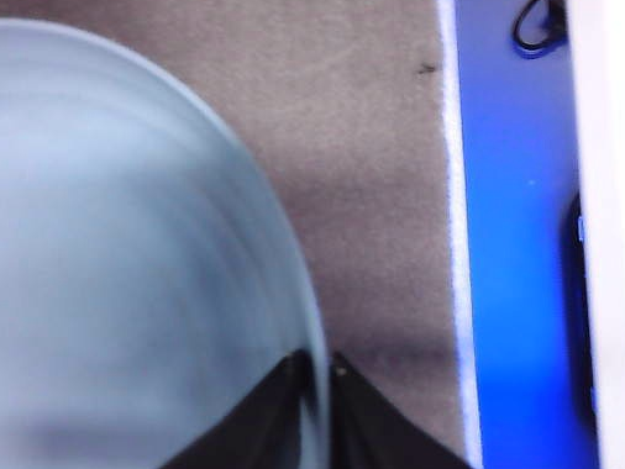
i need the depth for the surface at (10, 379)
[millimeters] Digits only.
178

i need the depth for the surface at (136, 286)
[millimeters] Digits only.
180

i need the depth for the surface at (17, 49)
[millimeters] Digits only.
173

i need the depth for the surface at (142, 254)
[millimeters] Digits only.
181

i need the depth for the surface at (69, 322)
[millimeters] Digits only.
180

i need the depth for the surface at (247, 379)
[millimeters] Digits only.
166

